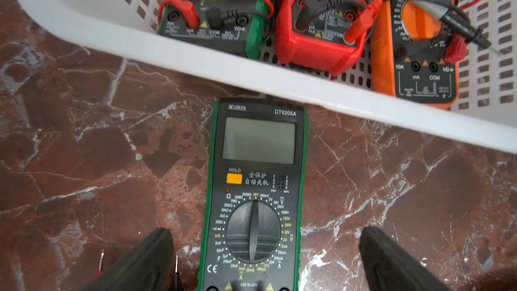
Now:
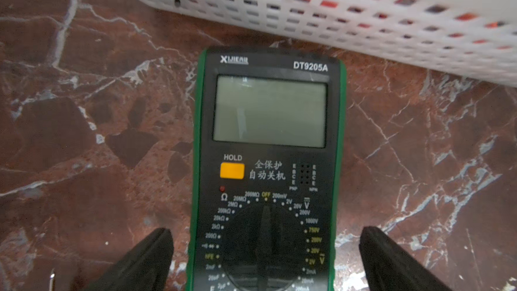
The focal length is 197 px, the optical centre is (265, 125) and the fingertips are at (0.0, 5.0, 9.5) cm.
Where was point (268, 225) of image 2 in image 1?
[256, 214]
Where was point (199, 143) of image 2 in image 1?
[213, 160]
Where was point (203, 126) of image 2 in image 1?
[216, 149]
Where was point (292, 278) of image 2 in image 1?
[271, 250]
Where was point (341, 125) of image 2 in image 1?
[305, 150]
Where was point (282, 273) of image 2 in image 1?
[265, 248]
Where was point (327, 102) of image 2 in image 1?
[296, 135]
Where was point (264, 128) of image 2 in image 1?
[255, 151]
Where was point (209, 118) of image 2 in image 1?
[220, 144]
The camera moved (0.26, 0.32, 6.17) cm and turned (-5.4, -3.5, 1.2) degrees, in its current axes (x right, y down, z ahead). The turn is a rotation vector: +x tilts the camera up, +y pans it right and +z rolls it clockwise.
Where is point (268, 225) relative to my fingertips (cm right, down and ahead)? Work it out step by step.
Match in image 1: (256, 214)
Lens distortion: small
With the camera's turn undone = (256, 214) rotated by (5.4, 3.5, -1.2) degrees = (270, 192)
Parallax in y = 192 - 225 = -33 px
Pixels from centre = 192 - 125 = 67 px
Depth = (focal length * move down - pixels from centre * move ahead) / parallax = (197 * 0.32 - 67 * 6.17) / (-33) = (63.04 - 413.39) / (-33) = -350.35 / (-33) = 10.6 cm
Right of the camera: about 0.1 cm
Down from the camera: about 5.0 cm
From the fingertips = (right, down, depth) - fingertips = (0.1, 5.0, 10.6) - (0.0, 5.0, 9.5) = (0.1, 0.0, 1.1) cm
Between the fingers? maybe
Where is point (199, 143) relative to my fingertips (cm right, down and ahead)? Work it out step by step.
Match in image 1: (213, 160)
Lens distortion: small
With the camera's turn undone = (213, 160) rotated by (5.4, 3.5, -1.2) degrees = (227, 142)
Parallax in x = 227 - 199 = 28 px
Pixels from centre = 227 - 265 = -38 px
Depth = (focal length * move right - pixels from centre * move ahead) / parallax = (197 * 0.26 - (-38) * 6.17) / 28 = (51.22 - (-234.46)) / 28 = 285.68 / 28 = 10.2 cm
Right of the camera = (x - centre x) * depth / focal length = (199 - 265) * 10.2 / 197 = -3.4 cm
Down from the camera = (y - centre y) * depth / focal length = (143 - 125) * 10.2 / 197 = 0.9 cm
From the fingertips = (right, down, depth) - fingertips = (-3.4, 0.9, 10.2) - (0.0, 5.0, 9.5) = (-3.4, -4.1, 0.7) cm
Between the fingers? no
